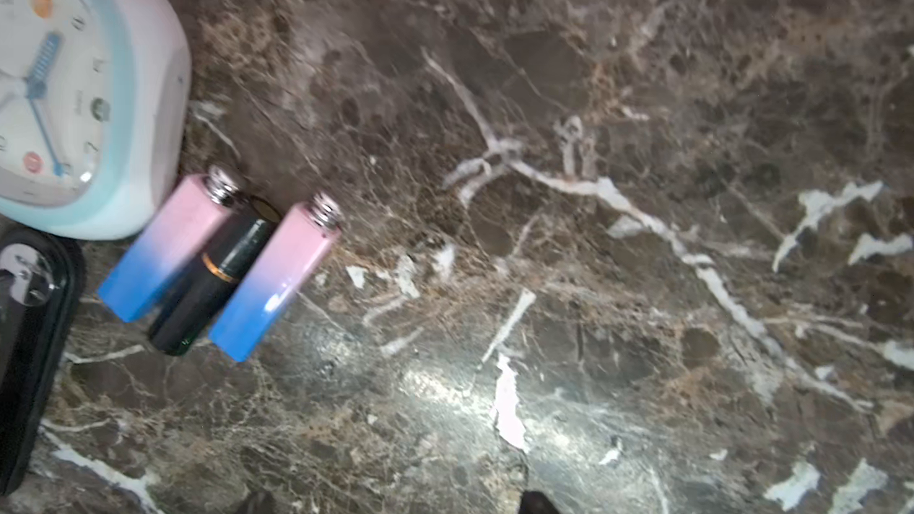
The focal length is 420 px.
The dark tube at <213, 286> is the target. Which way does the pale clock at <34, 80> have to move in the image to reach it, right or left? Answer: Right.
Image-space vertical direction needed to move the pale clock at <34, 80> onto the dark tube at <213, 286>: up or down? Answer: Down.
